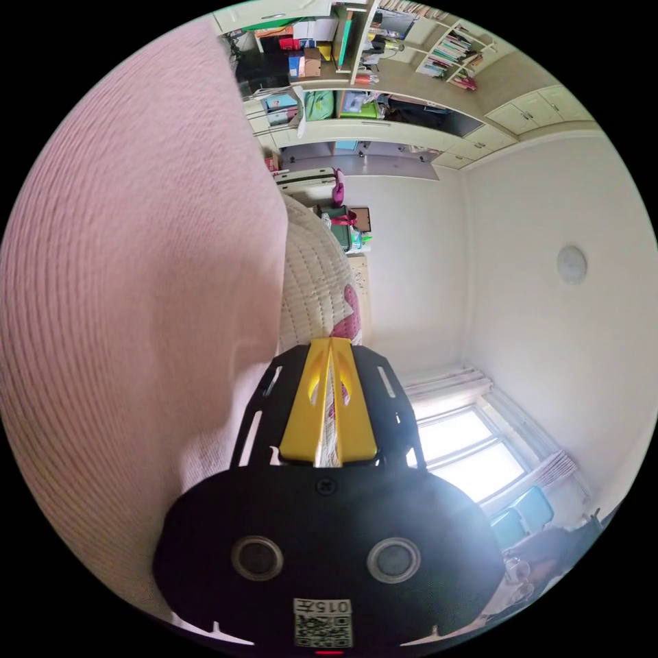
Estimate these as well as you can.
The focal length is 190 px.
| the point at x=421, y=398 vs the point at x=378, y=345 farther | the point at x=378, y=345 |
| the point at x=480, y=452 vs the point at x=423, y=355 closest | the point at x=480, y=452 |
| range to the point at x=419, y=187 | 2.54 metres |
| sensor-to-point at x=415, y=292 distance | 3.26 metres |
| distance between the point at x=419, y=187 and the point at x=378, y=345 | 2.99 metres |
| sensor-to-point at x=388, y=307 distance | 3.35 metres |
